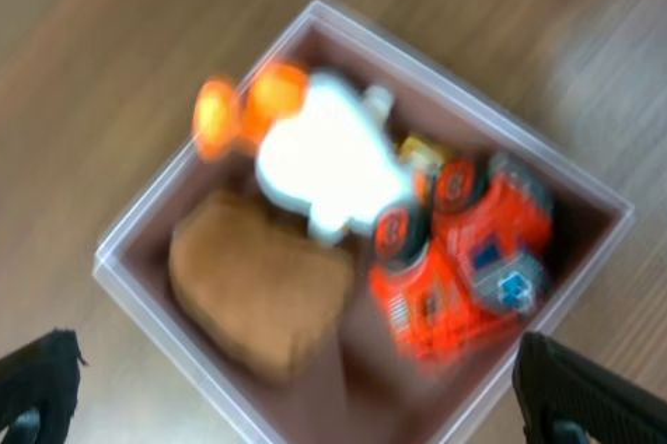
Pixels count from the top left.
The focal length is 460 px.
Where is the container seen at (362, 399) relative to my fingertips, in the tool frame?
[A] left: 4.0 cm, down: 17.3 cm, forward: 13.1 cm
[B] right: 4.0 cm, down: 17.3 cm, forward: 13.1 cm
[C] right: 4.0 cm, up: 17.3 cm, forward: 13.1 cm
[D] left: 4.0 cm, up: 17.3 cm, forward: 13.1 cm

B

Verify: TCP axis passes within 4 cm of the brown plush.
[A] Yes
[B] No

B

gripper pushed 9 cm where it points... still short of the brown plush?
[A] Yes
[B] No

A

